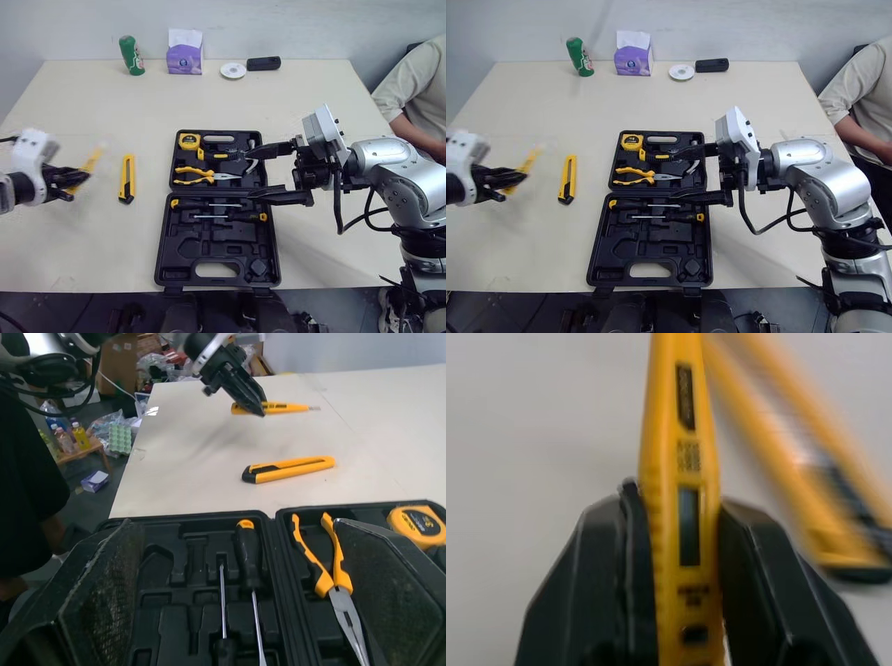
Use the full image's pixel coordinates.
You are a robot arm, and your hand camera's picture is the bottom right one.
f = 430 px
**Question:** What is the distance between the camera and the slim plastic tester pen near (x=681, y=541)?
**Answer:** About 83 millimetres

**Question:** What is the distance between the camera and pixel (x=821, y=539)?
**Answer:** About 145 millimetres

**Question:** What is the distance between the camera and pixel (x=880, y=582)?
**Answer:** About 139 millimetres

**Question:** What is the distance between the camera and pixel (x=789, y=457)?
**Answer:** About 155 millimetres

